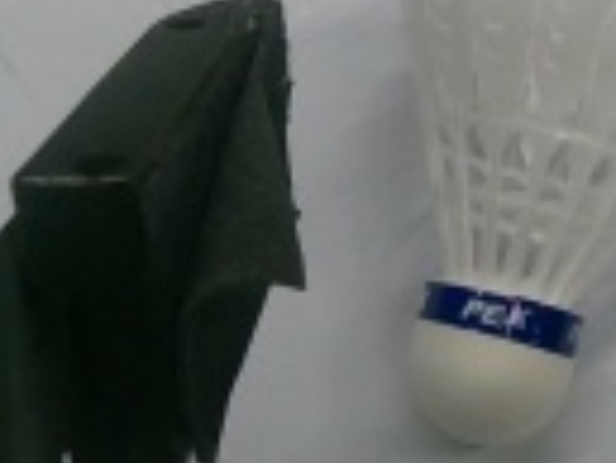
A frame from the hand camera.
> Checking: how far is the spot at pixel 21,217 from my camera right now? (Unit: centimeters)
7.8 cm
> Checking: how far is the spot at pixel 613,164 from my camera right now? (Unit: centimeters)
14.8 cm
> Checking: how far is the spot at pixel 174,355 from my camera right now? (Unit: centimeters)
8.2 cm
> Checking: how far is the spot at pixel 451,288 from my camera right now? (Unit: centimeters)
15.3 cm
